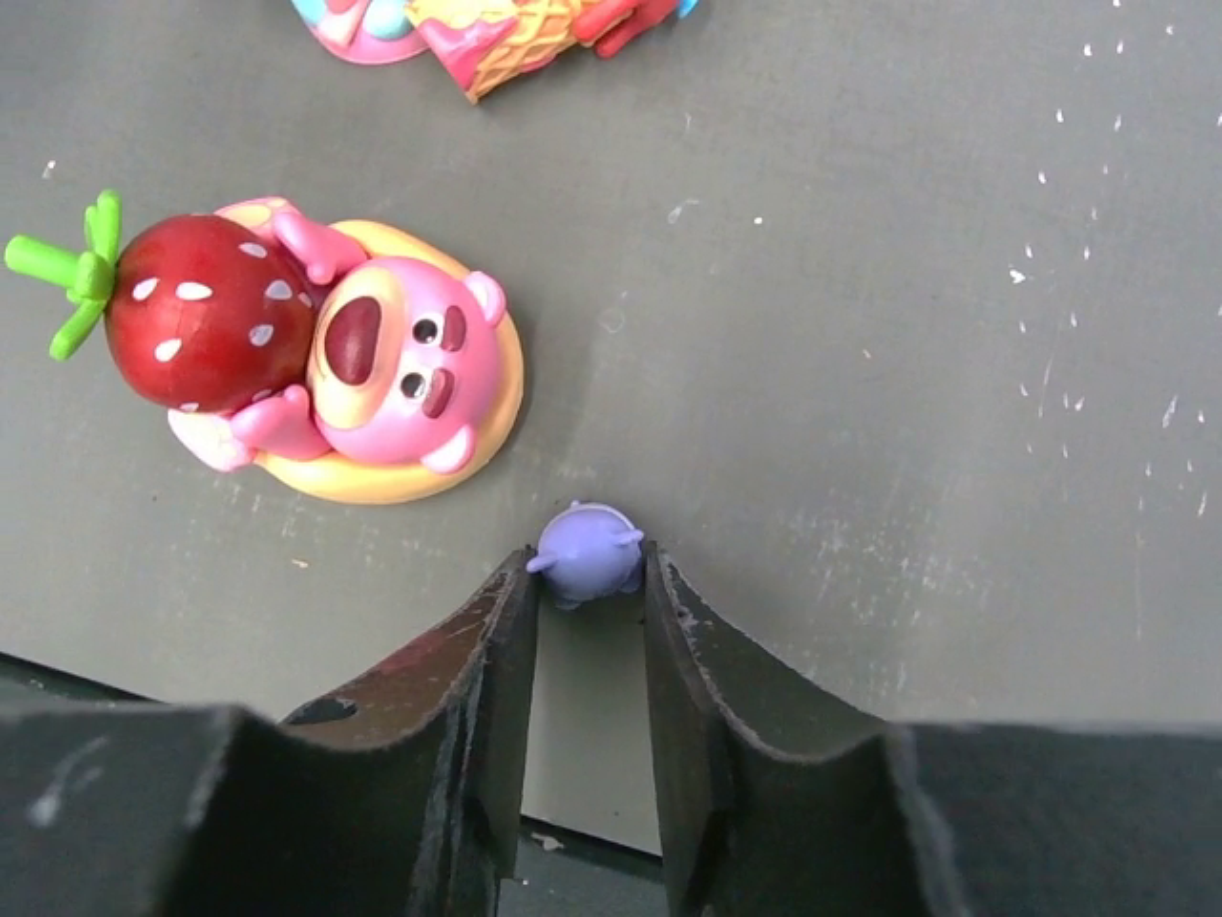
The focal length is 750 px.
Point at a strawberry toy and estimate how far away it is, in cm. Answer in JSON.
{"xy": [327, 365], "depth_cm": 11.9}
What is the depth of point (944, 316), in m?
0.16
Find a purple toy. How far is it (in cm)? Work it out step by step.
Position in the image: (589, 547)
Edge pixels: (554, 594), (629, 520)
Span in the image = sqrt((629 - 554)**2 + (594 - 520)**2) = 105 px
Actual span ~ 2.0 cm
Distance from the camera = focal length * actual span / span in the image = 750 * 2.0 / 105 = 14.3 cm
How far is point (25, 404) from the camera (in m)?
0.16
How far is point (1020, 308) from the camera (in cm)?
15.5
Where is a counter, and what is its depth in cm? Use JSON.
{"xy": [860, 287], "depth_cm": 15.7}
